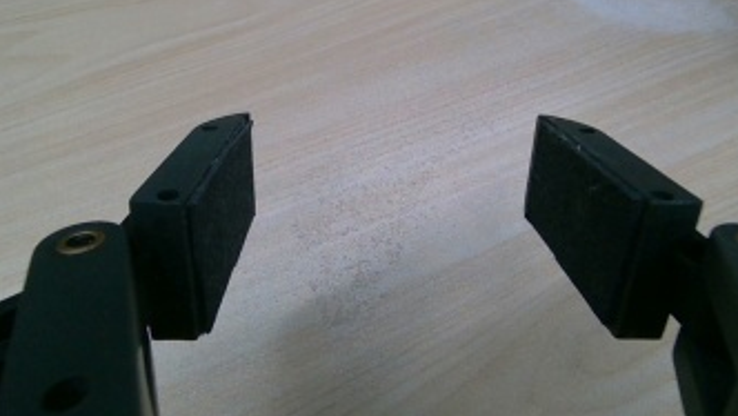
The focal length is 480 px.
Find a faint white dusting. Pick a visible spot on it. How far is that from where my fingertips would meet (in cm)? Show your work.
Where the fingertips would meet: pixel (405, 160), depth ≈ 11.2 cm
Faint white dusting: pixel (661, 12), depth ≈ 18.8 cm
Ahead = object depth - fingertip depth = 18.8 - 11.2 = 7.6 cm
Right of the fingertips ≈ 10.8 cm
Down from the fingertips ≈ -5.7 cm
Total distance = sqrt(ahead^2 + right^2 + down^2) = sqrt(7.6^2 + 10.8^2 + (-5.7)^2) = 14.4 cm
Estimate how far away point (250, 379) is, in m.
0.115
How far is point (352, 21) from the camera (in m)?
0.191
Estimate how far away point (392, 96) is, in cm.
16.7
